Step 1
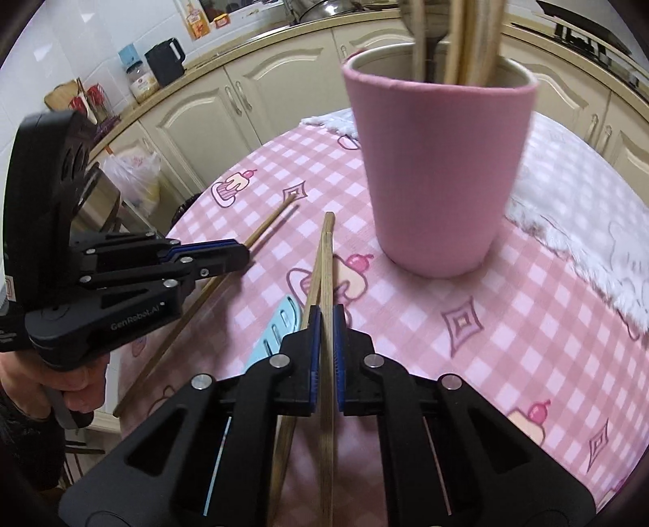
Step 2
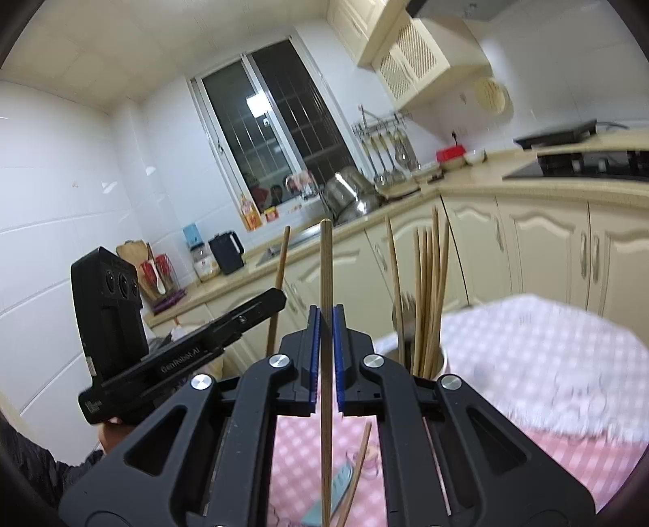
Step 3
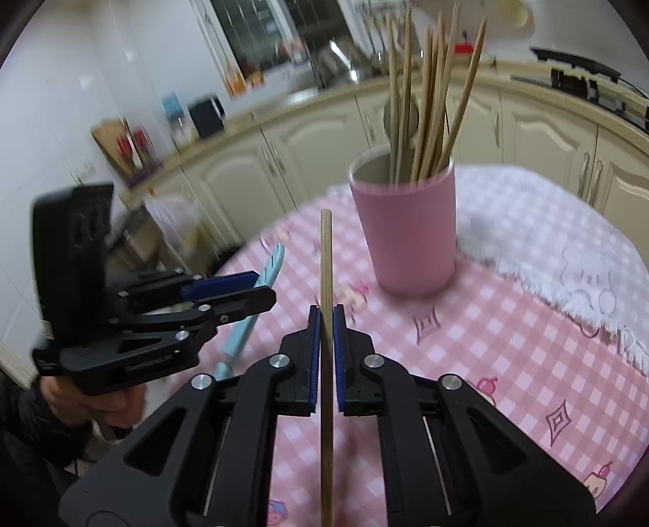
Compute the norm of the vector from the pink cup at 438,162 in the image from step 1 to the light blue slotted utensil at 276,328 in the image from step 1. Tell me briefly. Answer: Somewhere around 121 millimeters.
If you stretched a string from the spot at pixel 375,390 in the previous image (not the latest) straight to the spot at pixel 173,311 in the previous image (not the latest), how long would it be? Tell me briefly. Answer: Roughly 1384 millimeters in a straight line.
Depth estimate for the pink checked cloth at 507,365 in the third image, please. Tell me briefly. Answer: Roughly 134 millimeters from the viewpoint.
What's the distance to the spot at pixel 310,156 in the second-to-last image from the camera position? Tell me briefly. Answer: It's about 1693 millimeters away.
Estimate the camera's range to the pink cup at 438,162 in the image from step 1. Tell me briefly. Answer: That's 74 millimeters.
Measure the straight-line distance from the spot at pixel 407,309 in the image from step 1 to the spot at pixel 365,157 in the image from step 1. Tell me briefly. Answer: About 83 millimeters apart.
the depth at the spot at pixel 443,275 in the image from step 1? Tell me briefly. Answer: Roughly 132 millimeters.
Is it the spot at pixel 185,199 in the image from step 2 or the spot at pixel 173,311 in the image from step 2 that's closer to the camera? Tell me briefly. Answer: That's the spot at pixel 173,311 in the image from step 2.
